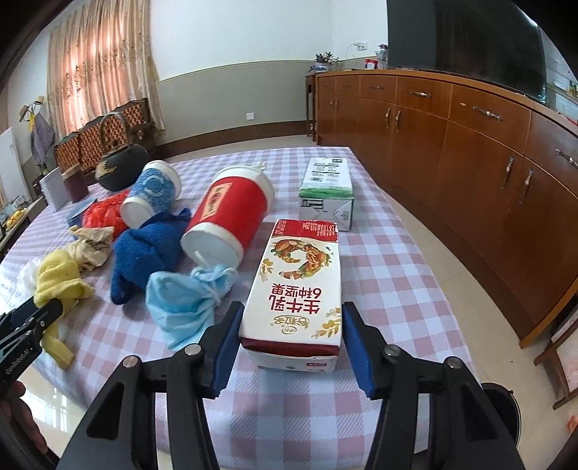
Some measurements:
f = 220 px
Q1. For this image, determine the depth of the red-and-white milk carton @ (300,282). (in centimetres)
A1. Looks like 12.1cm.

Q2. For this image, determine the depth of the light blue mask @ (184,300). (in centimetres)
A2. Looks like 12.4cm.

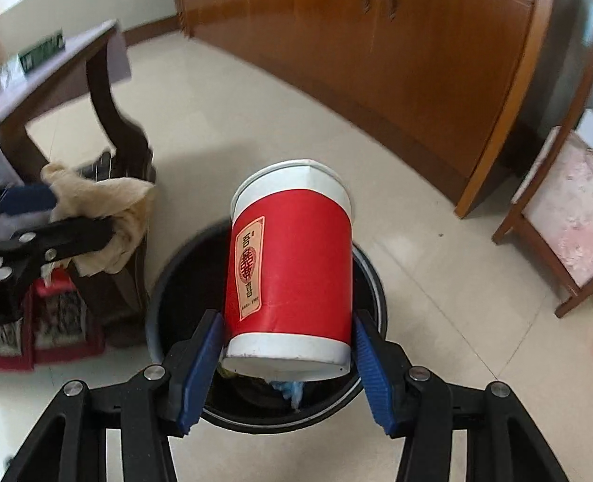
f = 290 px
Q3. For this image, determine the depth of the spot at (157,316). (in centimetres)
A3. Looks like 26.0cm.

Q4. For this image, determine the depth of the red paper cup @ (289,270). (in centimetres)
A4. Looks like 9.7cm.

